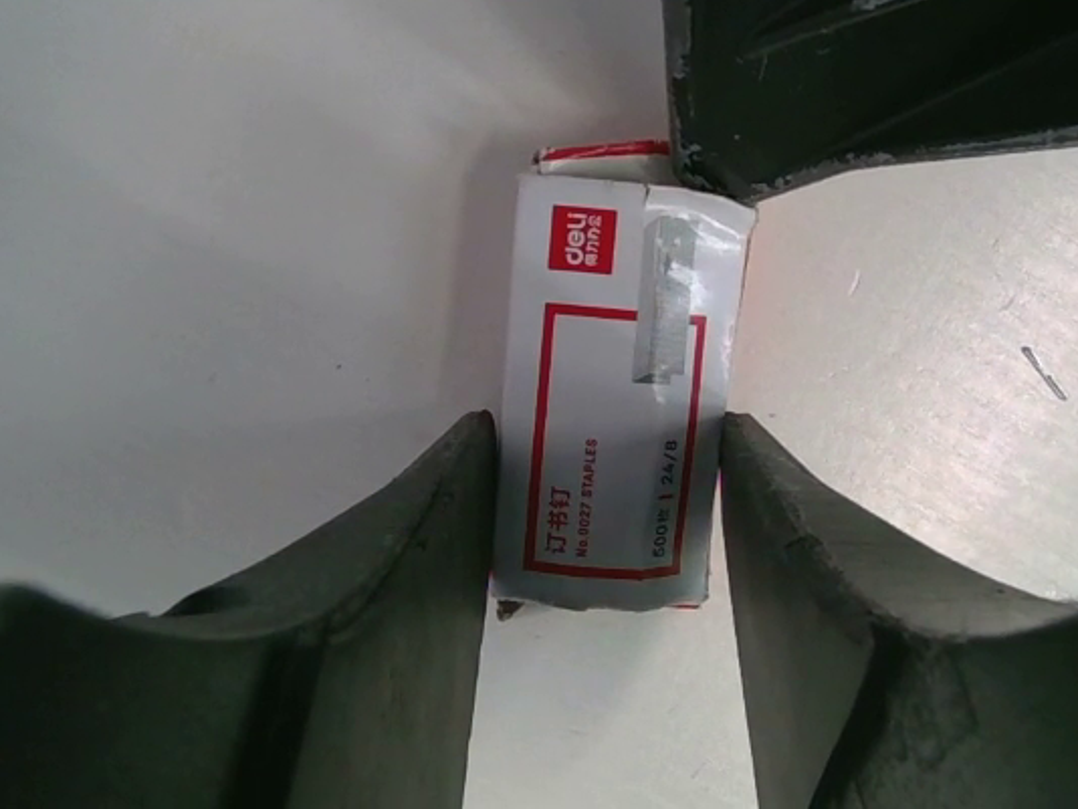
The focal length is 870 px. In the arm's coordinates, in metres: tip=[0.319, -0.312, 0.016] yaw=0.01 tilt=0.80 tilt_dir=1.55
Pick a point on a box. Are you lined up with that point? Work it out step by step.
Box: pixel (628, 249)
Where the gripper would land if lowered vertically: (608, 433)
Offset right in the picture ≈ 0.003 m
Offset up in the picture ≈ 0.031 m
Picture right, in the arm's axes = (cos(yaw), sin(yaw)) = (cos(0.01), sin(0.01)) = (1.000, 0.010)
Picture up, in the arm's axes = (-sin(yaw), cos(yaw)) = (-0.010, 1.000)
Move = offset right × picture right + offset up × picture up = 0.003 × (1.000, 0.010) + 0.031 × (-0.010, 1.000) = (0.003, 0.031) m
New position = tip + move = (0.319, -0.312) + (0.003, 0.031) = (0.322, -0.281) m
Length of the move = √(0.003² + 0.031²) = 0.031 m
Lined up (within 0.02 m)? 0.031 ≥ 0.02, so no
